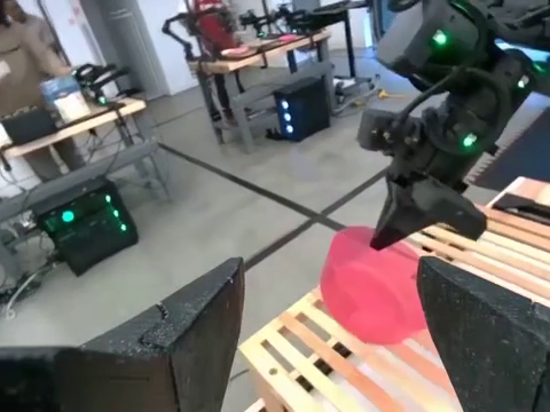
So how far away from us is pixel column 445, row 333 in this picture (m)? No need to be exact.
about 0.09 m
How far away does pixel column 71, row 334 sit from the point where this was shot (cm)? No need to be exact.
about 206 cm
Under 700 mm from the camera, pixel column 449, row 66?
yes
